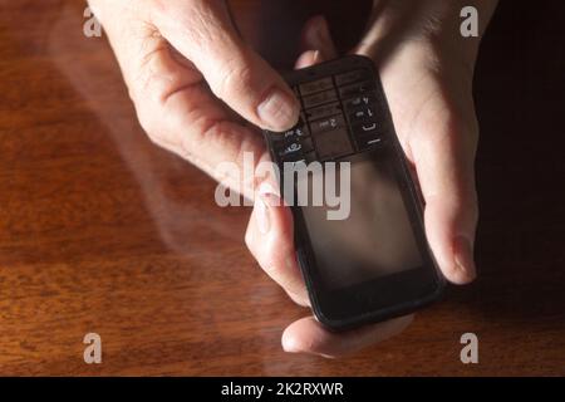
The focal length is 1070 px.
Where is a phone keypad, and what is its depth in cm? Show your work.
Location: (333, 119)
Edges: (278, 157), (376, 91)
Apparent size = √((376 - 278)² + (157 - 91)²) = 118 px
Actual size ≈ 4.8 cm
Distance from the camera = focal length · actual size / apparent size = 1070 · 4.8 / 118 = 43.5 cm
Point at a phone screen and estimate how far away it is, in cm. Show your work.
Location: (363, 228)
Edges: (344, 287), (384, 153)
Apparent size = √((384 - 344)² + (287 - 153)²) = 140 px
Actual size ≈ 5.5 cm
Distance from the camera = focal length · actual size / apparent size = 1070 · 5.5 / 140 = 42.0 cm
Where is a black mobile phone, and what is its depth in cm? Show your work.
Location: (377, 201)
Edges: (324, 63), (379, 319)
Apparent size = √((379 - 324)² + (319 - 63)²) = 262 px
Actual size ≈ 10.4 cm
Distance from the camera = focal length · actual size / apparent size = 1070 · 10.4 / 262 = 42.5 cm
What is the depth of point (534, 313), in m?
0.436
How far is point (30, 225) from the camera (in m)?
0.455
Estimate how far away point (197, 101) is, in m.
0.459
